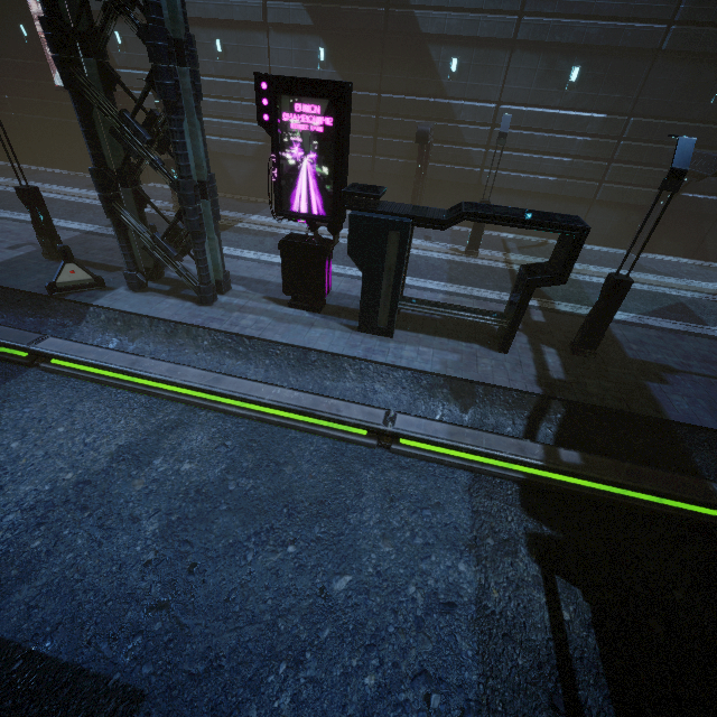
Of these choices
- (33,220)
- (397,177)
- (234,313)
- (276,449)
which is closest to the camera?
(276,449)

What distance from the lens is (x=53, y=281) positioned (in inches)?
445

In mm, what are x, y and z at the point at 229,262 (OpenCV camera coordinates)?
(-5211, -3858, 14438)

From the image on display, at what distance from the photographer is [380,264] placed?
9625mm

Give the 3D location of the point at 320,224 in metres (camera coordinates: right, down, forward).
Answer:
(-1.06, -3.79, 10.14)

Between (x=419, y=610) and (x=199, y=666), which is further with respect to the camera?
(x=419, y=610)

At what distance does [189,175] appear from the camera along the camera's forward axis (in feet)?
31.0

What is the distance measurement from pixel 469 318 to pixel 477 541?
5.88 m

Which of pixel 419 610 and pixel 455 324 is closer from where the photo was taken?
pixel 419 610

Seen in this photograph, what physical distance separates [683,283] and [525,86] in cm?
1182

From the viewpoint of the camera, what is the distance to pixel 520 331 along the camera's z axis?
11797 millimetres

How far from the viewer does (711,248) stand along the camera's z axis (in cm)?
1905

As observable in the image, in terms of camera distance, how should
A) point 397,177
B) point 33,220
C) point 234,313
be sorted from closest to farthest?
point 234,313
point 33,220
point 397,177

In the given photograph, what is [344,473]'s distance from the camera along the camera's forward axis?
816cm

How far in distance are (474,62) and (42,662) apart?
79.2 feet

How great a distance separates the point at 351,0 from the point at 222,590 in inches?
912

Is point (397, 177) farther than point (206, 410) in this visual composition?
Yes

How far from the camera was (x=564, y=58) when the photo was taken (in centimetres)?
1627

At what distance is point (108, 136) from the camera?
9.99 m

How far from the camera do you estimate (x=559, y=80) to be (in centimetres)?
1670

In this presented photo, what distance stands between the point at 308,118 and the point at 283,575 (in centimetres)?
1005

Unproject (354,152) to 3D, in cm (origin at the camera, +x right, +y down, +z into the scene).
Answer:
(-22, -1167, 2036)

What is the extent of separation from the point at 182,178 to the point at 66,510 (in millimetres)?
8110
